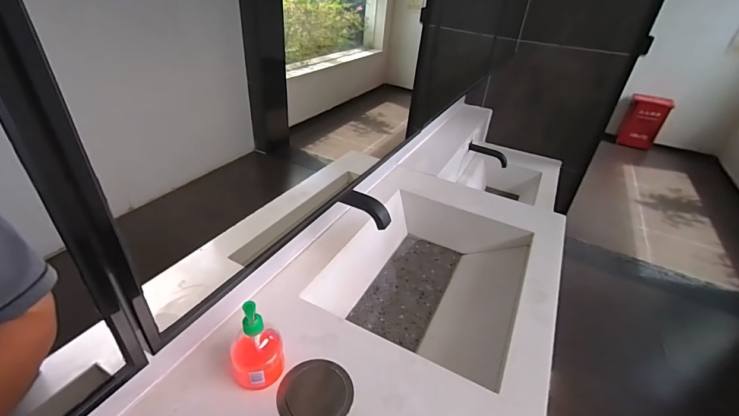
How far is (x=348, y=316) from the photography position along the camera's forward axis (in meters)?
0.927

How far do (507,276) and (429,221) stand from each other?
0.300 m

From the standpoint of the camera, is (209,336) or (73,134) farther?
(209,336)

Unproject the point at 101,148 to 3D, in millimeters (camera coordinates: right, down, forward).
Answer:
(-1361, -301, 1788)

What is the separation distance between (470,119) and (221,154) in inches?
67.60

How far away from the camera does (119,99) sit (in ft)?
5.815

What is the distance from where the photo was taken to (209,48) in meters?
2.208

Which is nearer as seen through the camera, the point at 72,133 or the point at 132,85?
the point at 72,133

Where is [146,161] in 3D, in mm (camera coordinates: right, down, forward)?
(-1282, -268, 2022)

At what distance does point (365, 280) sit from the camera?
101.4 centimetres

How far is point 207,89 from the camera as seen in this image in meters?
2.235

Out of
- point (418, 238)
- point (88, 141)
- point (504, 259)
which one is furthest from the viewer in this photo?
point (88, 141)

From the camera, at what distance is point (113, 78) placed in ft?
5.697

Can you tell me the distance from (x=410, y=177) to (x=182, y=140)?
1.642 m

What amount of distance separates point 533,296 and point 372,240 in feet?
1.446

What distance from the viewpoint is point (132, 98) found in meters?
1.825

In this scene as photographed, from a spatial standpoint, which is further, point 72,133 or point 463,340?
point 463,340

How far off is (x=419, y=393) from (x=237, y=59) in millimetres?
2610

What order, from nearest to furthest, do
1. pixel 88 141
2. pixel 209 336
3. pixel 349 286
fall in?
pixel 209 336 < pixel 349 286 < pixel 88 141

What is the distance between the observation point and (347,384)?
23.85 inches

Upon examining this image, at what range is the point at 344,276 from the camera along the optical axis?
92.1cm

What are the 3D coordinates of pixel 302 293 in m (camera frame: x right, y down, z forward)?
(-0.148, 0.189, 0.779)

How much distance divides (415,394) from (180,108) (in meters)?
2.126
